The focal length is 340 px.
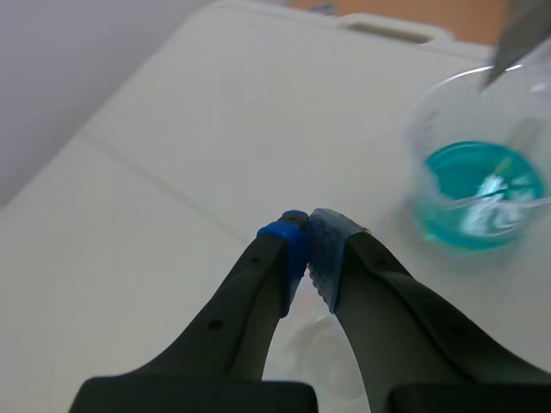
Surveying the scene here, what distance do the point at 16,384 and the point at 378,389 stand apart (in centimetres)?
34.2

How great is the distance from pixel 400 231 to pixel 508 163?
87 millimetres

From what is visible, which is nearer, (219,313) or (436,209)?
(219,313)

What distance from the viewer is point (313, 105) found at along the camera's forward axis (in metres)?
0.342

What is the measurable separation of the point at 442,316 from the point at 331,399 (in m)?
0.179

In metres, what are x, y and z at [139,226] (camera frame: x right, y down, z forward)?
(-0.138, 0.013, 0.335)

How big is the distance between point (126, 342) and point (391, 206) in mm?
244

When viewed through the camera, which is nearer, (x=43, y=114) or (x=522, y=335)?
(x=522, y=335)

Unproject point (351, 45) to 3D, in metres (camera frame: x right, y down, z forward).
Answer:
(0.080, -0.183, 0.366)

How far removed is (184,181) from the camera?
34.6cm

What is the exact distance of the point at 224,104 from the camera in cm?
38.1

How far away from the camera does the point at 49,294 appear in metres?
0.328

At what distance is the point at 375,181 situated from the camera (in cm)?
28.3

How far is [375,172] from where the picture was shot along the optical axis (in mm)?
287

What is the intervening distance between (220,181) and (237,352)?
0.280 meters

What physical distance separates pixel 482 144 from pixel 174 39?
1.390ft

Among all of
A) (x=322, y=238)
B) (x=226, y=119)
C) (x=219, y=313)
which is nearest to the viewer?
(x=219, y=313)

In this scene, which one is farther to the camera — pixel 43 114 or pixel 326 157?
pixel 43 114

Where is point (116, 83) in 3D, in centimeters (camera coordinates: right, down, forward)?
(-26.2, -21.0, 54.4)

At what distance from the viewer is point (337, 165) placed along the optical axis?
0.301 m

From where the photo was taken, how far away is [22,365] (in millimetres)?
298

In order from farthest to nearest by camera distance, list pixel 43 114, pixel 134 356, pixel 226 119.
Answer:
1. pixel 43 114
2. pixel 226 119
3. pixel 134 356

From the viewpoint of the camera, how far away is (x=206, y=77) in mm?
413
